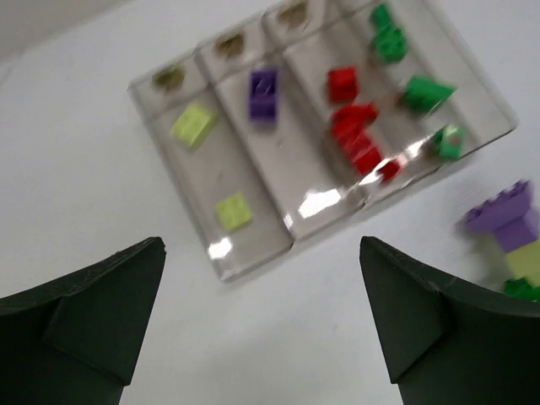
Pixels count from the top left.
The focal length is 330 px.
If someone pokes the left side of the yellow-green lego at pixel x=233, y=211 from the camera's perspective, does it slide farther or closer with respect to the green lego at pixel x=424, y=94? closer
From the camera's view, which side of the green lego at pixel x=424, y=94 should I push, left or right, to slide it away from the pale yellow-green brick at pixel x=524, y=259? right
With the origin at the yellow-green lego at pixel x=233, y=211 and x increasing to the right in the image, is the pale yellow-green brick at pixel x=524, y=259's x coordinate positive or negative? positive
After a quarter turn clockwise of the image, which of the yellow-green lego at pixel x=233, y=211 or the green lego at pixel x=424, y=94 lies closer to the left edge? the yellow-green lego
